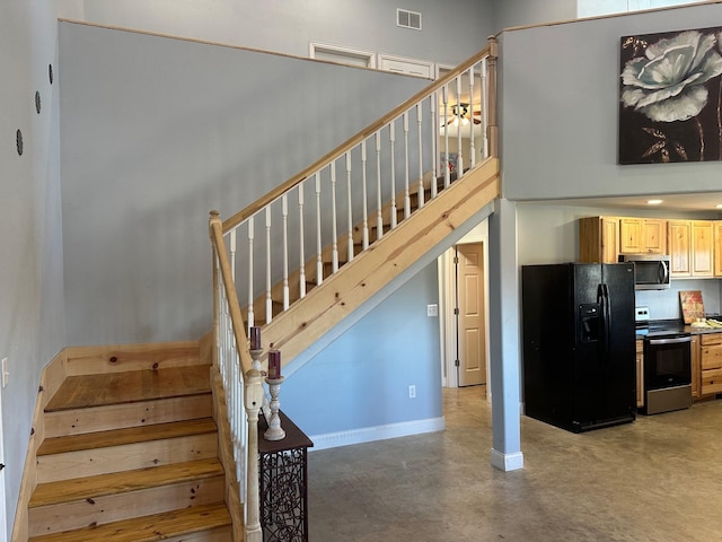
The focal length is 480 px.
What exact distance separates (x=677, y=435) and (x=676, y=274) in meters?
2.12

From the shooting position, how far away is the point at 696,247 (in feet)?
19.6

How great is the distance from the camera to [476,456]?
4.20m

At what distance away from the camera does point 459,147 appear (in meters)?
3.58

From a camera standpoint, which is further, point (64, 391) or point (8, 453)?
point (64, 391)

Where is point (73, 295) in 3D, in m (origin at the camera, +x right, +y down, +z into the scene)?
(-2.11, 0.18, 3.55)

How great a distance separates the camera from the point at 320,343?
10.6ft

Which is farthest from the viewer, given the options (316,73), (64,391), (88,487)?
(316,73)

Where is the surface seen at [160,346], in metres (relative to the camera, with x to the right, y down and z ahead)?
(-1.54, 0.58, 3.72)

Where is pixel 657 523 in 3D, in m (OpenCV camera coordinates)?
(1.87, 1.59, 3.04)

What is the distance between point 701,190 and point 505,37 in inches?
73.6

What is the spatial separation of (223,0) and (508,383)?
4800 millimetres

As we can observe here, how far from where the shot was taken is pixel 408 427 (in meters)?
4.80

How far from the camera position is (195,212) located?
392 centimetres

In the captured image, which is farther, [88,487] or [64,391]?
[64,391]

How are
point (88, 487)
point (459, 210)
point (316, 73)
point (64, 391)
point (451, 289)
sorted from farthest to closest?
point (451, 289) → point (316, 73) → point (459, 210) → point (64, 391) → point (88, 487)

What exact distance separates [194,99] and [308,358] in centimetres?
232

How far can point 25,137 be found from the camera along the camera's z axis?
8.23ft

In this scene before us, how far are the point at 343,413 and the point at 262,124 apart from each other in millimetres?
2726

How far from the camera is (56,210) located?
3346mm

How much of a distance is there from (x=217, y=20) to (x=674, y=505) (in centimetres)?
592

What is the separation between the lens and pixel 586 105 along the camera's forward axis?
3.73 m

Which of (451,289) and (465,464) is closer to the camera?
(465,464)
